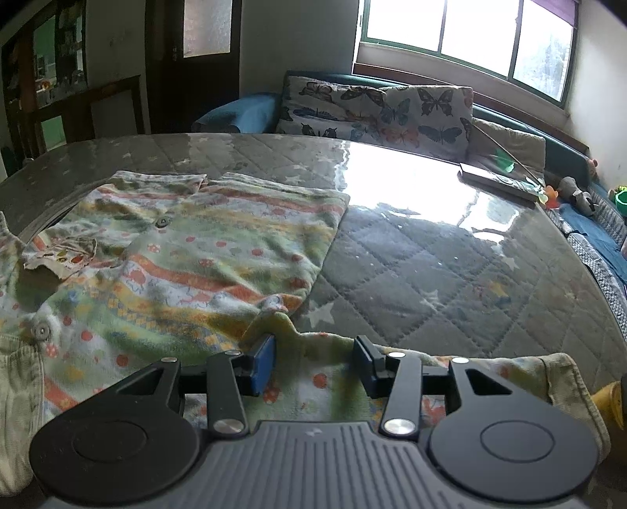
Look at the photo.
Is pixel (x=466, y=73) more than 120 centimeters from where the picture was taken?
yep
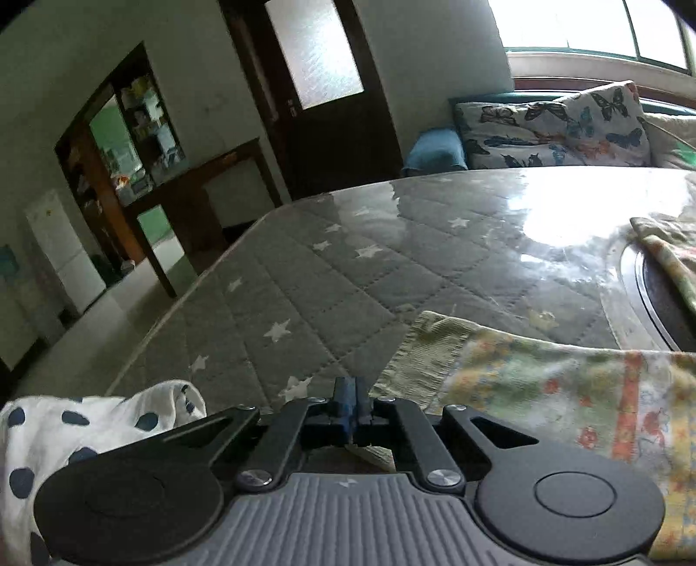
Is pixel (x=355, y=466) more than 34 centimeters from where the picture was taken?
nope
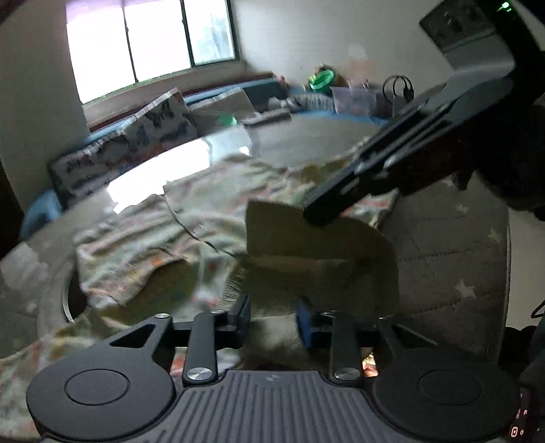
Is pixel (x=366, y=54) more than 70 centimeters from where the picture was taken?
yep
